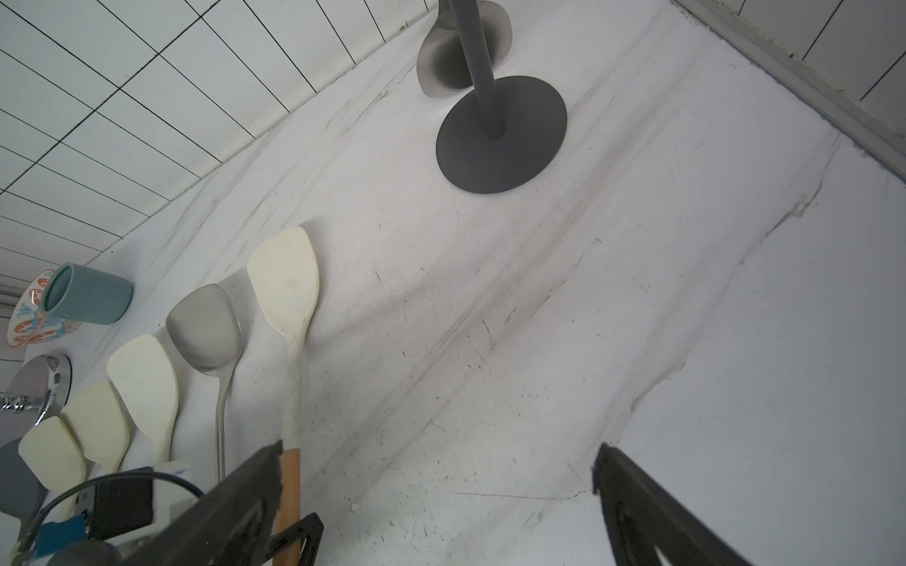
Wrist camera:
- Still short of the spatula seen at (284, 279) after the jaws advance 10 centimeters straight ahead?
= yes
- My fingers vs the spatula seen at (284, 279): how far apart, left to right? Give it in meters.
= left 0.189
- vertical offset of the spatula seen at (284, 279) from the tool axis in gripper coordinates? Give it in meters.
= down 0.077
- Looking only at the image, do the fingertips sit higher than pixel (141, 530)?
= yes
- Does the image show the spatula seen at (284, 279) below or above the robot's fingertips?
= above
